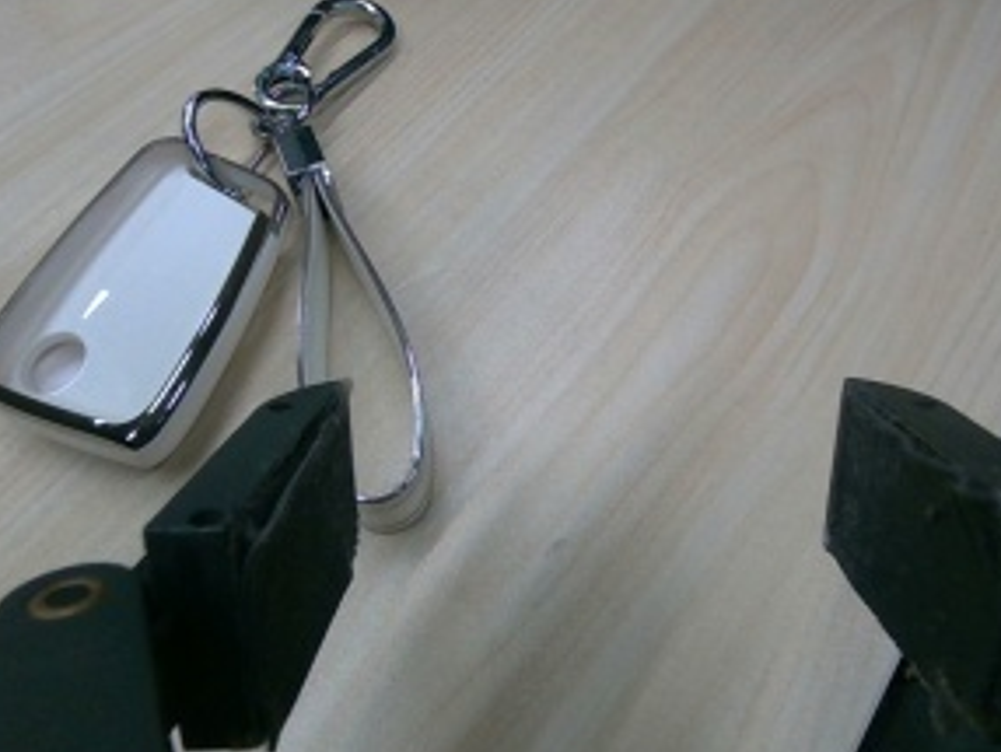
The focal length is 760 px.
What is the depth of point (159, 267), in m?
0.15
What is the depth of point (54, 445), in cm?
14.5
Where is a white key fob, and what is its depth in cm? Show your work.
Pixel: (117, 330)
Endpoints: (52, 245), (231, 349)
Size in the image = √((231 − 52)² + (349 − 245)²) = 207 px
Real size ≈ 4.2 cm
Distance from the camera = focal length × real size / size in the image = 760 × 4.2 / 207 = 15.4 cm
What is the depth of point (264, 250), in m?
0.15
